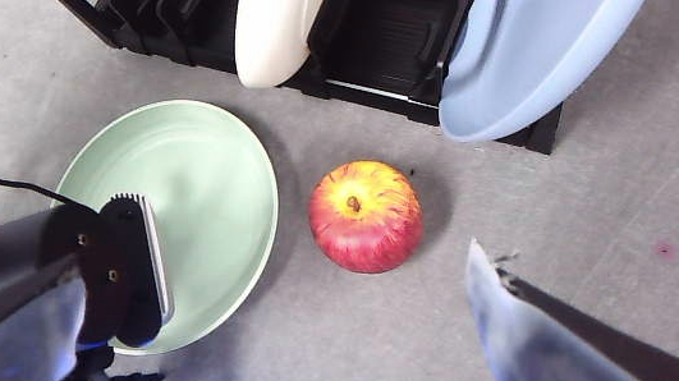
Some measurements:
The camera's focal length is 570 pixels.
If an object sitting exactly at the photo's centre swapped places with the green plate at (193, 188), which way would that object move, right or left?
left
Turning the picture 90 degrees clockwise into portrait, which half would hold the green plate at (193, 188), the bottom or top?
top
